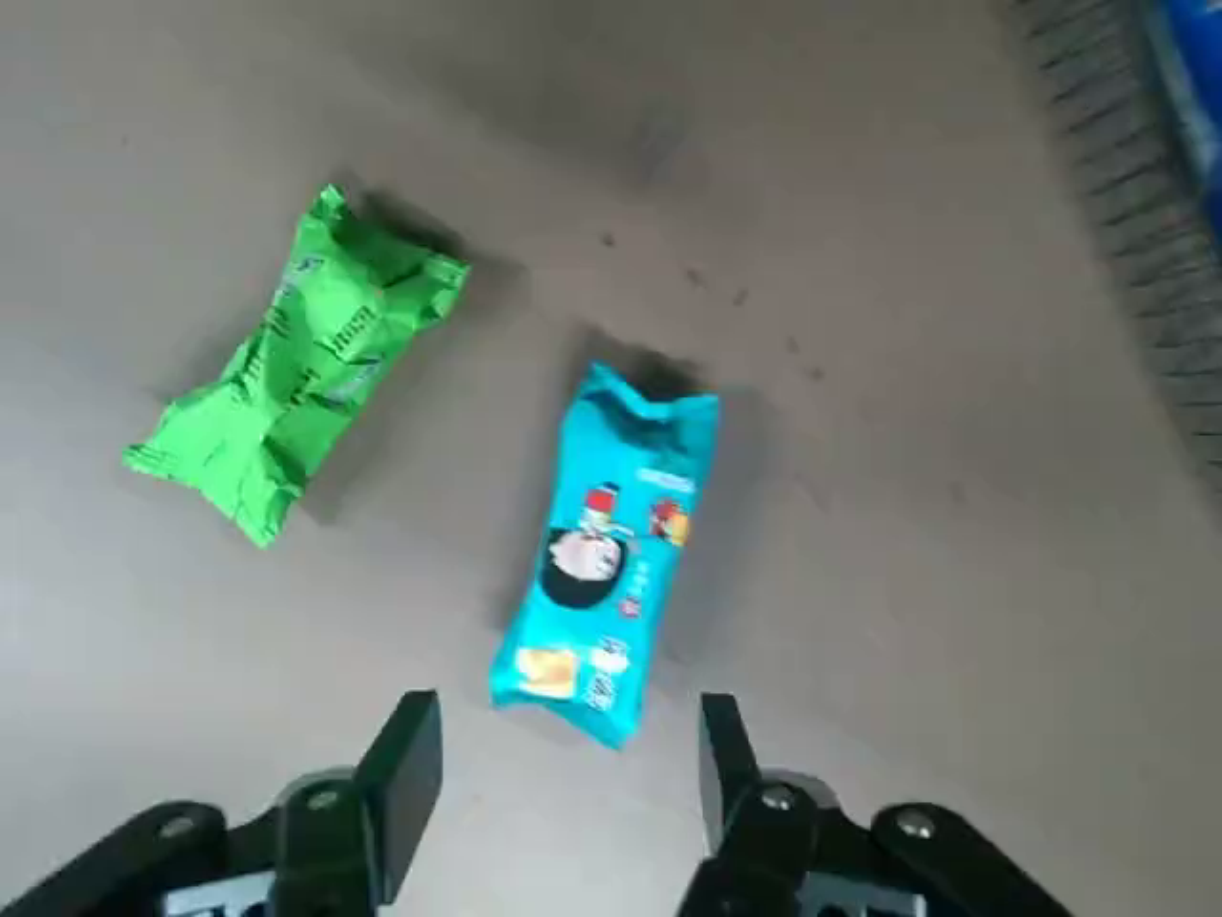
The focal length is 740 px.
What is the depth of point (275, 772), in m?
0.28
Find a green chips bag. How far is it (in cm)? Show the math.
Position in the image: (298, 411)
Endpoints: (202, 493), (398, 234)
Size in pixels = sqrt((398 - 202)^2 + (493 - 234)^2) = 325 px
Physical size ≈ 11.3 cm
Distance = focal length * physical size / size in pixels = 740 * 11.3 / 325 = 25.7 cm
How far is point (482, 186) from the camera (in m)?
0.28
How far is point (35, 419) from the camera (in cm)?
27.1
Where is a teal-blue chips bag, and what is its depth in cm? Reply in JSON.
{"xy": [602, 556], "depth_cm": 25.4}
